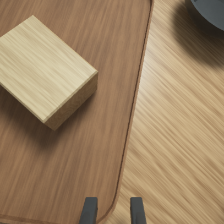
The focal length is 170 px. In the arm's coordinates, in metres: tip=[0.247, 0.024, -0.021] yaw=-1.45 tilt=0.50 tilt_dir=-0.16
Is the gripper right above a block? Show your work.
Block: at (39, 71)
Going straight down, the gripper lands at: (110, 195)
Gap right in the image ~ -0.054 m
Gap up in the image ~ 0.087 m
Image right, in the arm's axes = (cos(yaw), sin(yaw)) = (cos(-1.45), sin(-1.45)) = (0.121, -0.993)
Image up, in the arm's axes = (-sin(yaw), cos(yaw)) = (0.993, 0.121)
Move = gap right * image right + gap up * image up = -0.054 * (0.121, -0.993) + 0.087 * (0.993, 0.121) = (0.080, 0.064) m
Target = tip + move = (0.247, 0.024) + (0.080, 0.064) = (0.327, 0.088) m
Length of the move = sqrt(0.080**2 + 0.064**2) = 0.102 m
Lined up (within 0.02 m)? 0.102 >= 0.02, so no
